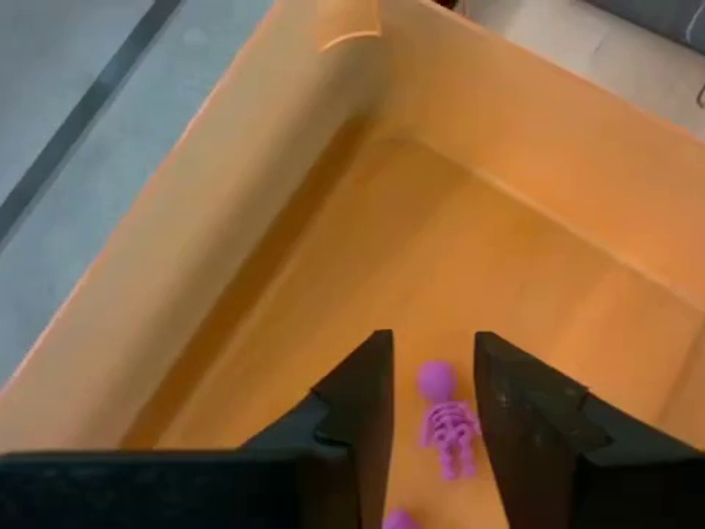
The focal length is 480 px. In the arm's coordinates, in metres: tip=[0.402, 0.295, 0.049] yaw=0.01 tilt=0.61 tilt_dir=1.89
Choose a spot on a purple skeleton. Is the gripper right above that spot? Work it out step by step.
Purple skeleton: pixel (447, 423)
Where the gripper would land: (451, 358)
Gap right in the picture ≈ -0.002 m
Gap up in the picture ≈ -0.019 m
Picture right, in the arm's axes = (cos(yaw), sin(yaw)) = (cos(0.01), sin(0.01)) = (1.000, 0.010)
Picture up, in the arm's axes = (-sin(yaw), cos(yaw)) = (-0.010, 1.000)
Move = gap right × picture right + gap up × picture up = -0.002 × (1.000, 0.010) + (-0.019) × (-0.010, 1.000) = (-0.002, -0.019) m
Target = tip + move = (0.402, 0.295) + (-0.002, -0.019) = (0.400, 0.276) m
Length of the move = √((-0.002)² + (-0.019)²) = 0.019 m
Lined up (within 0.02 m)? 0.019 < 0.02, so yes
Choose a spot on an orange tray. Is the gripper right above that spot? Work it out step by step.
Orange tray: pixel (564, 191)
Where the gripper would land: (451, 358)
Gap right in the picture ≈ 0.034 m
Gap up in the picture ≈ 0.047 m
Picture right, in the arm's axes = (cos(yaw), sin(yaw)) = (cos(0.01), sin(0.01)) = (1.000, 0.010)
Picture up, in the arm's axes = (-sin(yaw), cos(yaw)) = (-0.010, 1.000)
Move = gap right × picture right + gap up × picture up = 0.034 × (1.000, 0.010) + 0.047 × (-0.010, 1.000) = (0.034, 0.047) m
Target = tip + move = (0.402, 0.295) + (0.034, 0.047) = (0.436, 0.342) m
Length of the move = √(0.034² + 0.047²) = 0.058 m
Lined up (within 0.02 m)? 0.058 ≥ 0.02, so no
